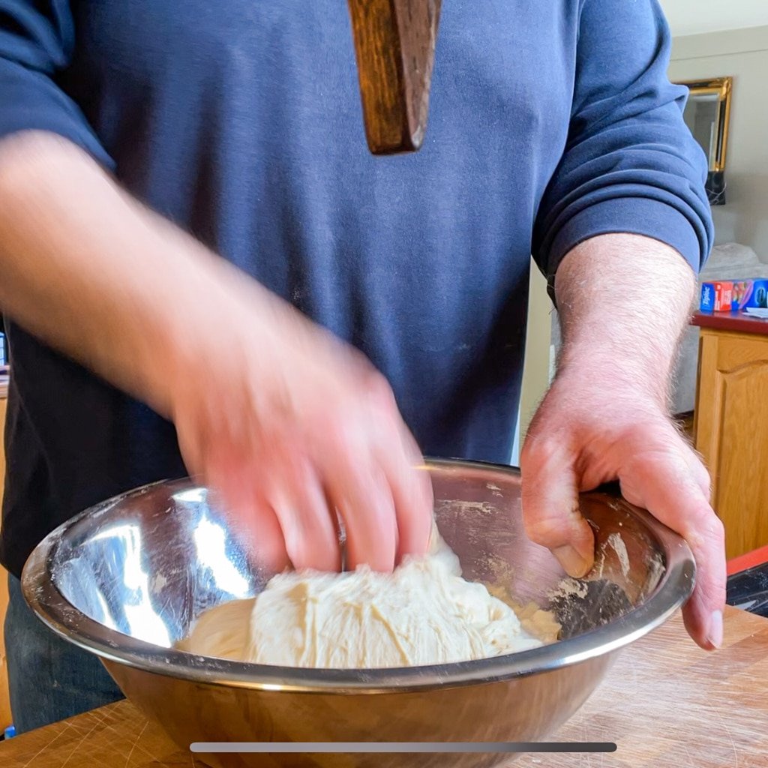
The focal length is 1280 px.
**What depth would a depth sensor at the camera report for the white dough?
1) 85.8 cm
2) 150.2 cm**
1) 85.8 cm

**Which is physically bigger? the white dough or the metal bowl rim
1) the metal bowl rim
2) the white dough**
1) the metal bowl rim

